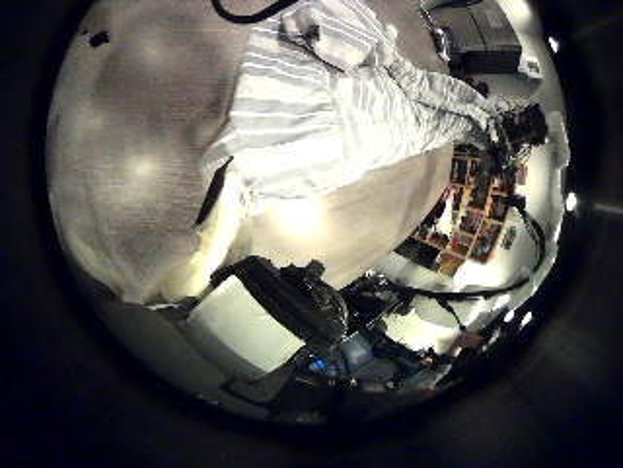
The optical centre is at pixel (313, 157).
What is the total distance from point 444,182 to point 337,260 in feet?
2.310

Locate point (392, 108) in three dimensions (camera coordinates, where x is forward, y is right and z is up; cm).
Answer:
(25.2, 14.9, 9.4)

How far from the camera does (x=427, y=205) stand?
18.01 inches

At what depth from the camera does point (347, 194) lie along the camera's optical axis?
0.752 ft

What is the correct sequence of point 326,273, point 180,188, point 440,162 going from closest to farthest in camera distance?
point 180,188
point 326,273
point 440,162

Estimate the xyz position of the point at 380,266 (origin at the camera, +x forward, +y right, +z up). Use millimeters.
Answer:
(413, 234, -380)

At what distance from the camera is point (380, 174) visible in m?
0.266

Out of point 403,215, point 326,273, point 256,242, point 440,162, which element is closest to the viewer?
point 256,242

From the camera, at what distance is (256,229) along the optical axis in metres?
0.162

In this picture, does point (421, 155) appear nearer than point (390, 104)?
No

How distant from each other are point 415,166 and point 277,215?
0.365 metres

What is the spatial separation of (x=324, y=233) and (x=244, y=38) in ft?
0.936

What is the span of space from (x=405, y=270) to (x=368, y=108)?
50.0 centimetres

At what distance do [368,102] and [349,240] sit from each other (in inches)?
9.70

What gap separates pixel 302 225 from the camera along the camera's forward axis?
19.5cm

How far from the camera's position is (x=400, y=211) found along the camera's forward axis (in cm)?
33.4

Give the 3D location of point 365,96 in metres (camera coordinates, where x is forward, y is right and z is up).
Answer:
(0.211, 0.079, 0.095)

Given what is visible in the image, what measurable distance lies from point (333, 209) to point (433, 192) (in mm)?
513

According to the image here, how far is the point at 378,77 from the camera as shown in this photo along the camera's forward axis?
8.89 inches

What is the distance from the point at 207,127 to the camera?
125 mm

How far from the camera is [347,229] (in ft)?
0.794

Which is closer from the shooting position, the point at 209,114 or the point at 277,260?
the point at 209,114

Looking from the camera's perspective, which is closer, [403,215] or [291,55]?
[291,55]
